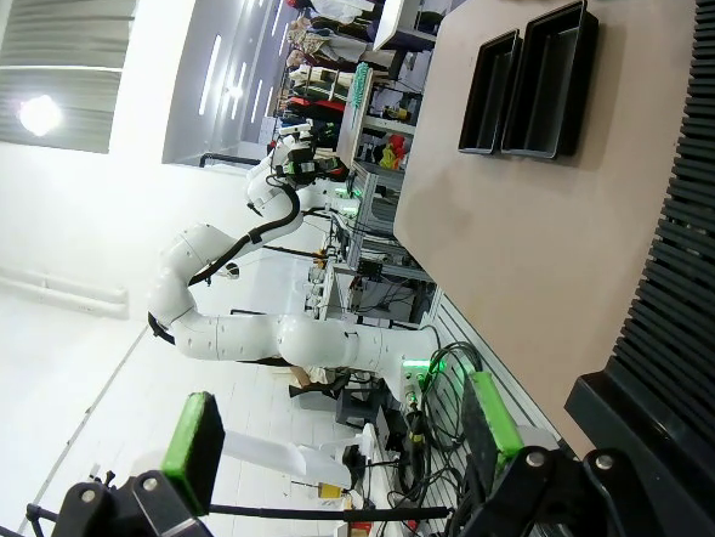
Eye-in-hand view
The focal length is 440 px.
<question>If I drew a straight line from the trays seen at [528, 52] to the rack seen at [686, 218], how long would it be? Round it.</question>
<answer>around 0.3 m</answer>
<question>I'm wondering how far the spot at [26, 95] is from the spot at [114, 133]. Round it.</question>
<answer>around 1.3 m</answer>
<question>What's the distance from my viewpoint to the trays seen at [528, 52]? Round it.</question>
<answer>around 0.5 m</answer>
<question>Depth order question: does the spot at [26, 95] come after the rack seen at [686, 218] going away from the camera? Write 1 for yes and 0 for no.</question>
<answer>1</answer>
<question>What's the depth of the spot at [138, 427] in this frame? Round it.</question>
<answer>around 3.1 m</answer>
